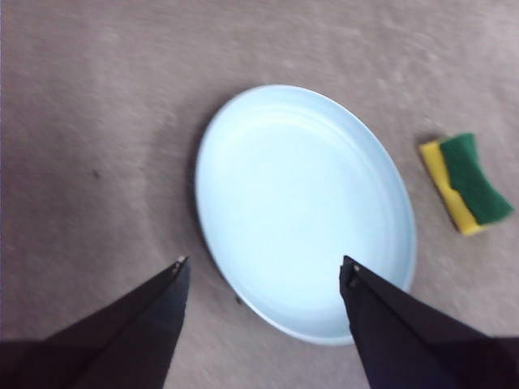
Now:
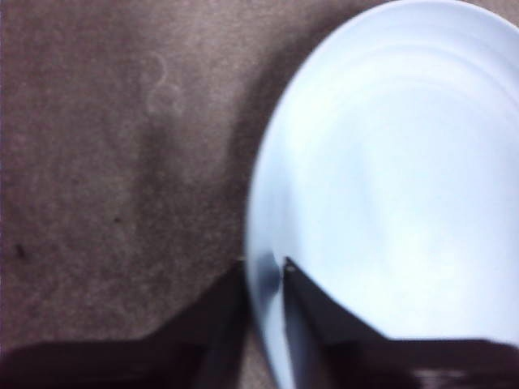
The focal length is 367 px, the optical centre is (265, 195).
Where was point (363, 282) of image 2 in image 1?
[269, 220]
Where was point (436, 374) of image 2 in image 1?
on the gripper
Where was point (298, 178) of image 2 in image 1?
[236, 164]
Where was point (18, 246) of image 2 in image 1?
[95, 174]
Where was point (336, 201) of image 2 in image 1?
[256, 178]
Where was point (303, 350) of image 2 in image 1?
on the gripper
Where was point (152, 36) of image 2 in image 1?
[167, 93]
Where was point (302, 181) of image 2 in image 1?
[238, 166]
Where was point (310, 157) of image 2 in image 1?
[243, 155]
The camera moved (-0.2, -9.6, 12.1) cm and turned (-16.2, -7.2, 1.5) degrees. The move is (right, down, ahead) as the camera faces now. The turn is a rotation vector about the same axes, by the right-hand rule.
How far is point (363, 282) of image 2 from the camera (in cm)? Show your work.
Same point in image 1: (269, 220)
Lens distortion: small
With the camera's turn undone = (269, 220) rotated by (16.2, 7.2, -1.5) degrees = (316, 114)
Shift in y = 114 - 282 = -168 px
Pixels from centre = 114 - 195 = -81 px
Depth = (focal length · move down - pixels from centre · move ahead) / shift = (367 · (-9.6) - (-81) · 12.1) / (-168) = (-3523.2 - (-980.1)) / (-168) = -2543.1 / (-168) = 15.1 cm
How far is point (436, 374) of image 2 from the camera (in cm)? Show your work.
Same point in image 1: it moves with the camera, so can't triangulate
Depth by eye ≈ 5.2 cm
